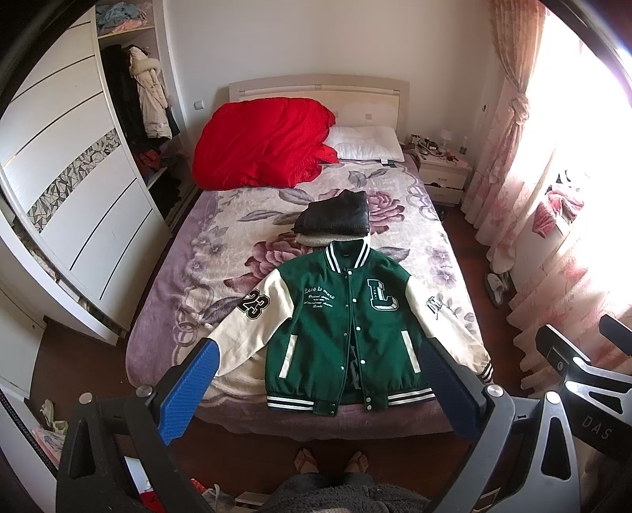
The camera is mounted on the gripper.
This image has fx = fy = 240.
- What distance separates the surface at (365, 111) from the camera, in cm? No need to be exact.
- 191 centimeters.
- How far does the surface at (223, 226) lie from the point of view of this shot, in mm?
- 1487 millimeters.
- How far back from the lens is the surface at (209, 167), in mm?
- 1662 millimeters.
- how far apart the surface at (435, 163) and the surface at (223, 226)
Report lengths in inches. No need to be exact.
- 78 inches.
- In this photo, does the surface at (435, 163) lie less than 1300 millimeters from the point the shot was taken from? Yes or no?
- No.
